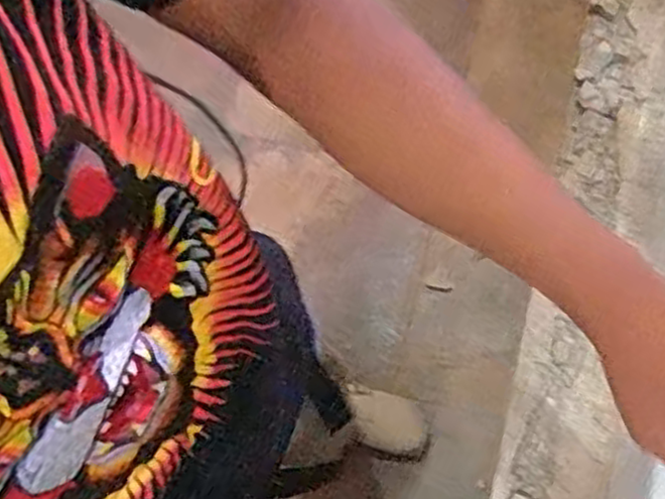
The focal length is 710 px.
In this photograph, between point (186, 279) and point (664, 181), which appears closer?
point (186, 279)

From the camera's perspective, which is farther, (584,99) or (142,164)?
(584,99)

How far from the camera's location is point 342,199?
4.913 feet

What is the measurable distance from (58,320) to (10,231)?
0.05 m

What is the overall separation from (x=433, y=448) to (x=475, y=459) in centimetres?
7.9

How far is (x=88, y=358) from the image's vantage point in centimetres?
32.5

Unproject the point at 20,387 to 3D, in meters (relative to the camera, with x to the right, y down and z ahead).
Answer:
(-0.115, 0.055, 0.297)

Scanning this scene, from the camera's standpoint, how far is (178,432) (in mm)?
428

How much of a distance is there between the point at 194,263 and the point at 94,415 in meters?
0.09

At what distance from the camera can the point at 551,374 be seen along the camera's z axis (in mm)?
512

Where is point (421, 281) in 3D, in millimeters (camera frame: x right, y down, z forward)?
(182, 66, 1414)

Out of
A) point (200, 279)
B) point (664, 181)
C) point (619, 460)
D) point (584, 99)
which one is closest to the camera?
point (200, 279)

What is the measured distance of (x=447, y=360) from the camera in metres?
1.34

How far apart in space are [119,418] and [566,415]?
1.017 ft

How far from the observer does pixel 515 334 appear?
133.7cm

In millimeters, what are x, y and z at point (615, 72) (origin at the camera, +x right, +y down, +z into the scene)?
(238, -148, 588)

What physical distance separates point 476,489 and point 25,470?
1026 mm

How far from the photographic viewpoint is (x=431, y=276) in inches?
55.76

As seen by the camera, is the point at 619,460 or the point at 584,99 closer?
the point at 619,460

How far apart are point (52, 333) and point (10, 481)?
6.3 cm

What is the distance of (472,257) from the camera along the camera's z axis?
1396 mm

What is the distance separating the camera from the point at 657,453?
1.012 ft

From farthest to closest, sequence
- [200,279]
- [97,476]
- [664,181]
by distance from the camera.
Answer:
1. [664,181]
2. [200,279]
3. [97,476]
